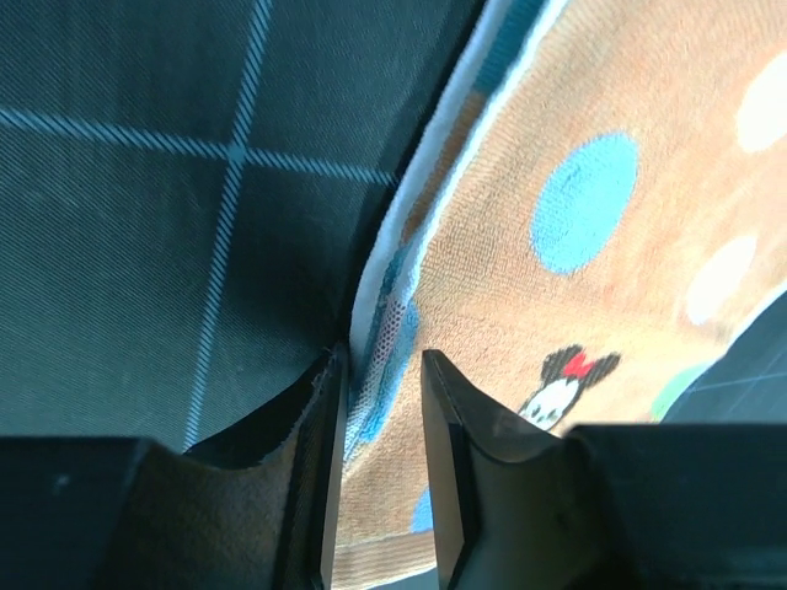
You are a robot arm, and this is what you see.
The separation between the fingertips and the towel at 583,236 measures 7.9 centimetres.
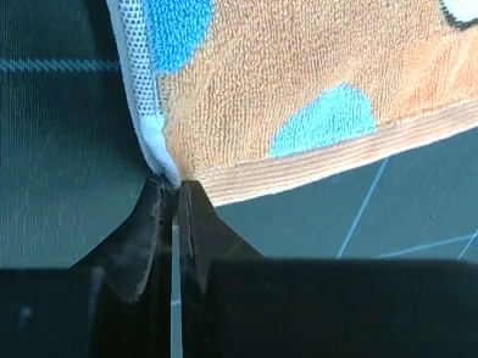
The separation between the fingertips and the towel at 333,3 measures 7.3 centimetres.
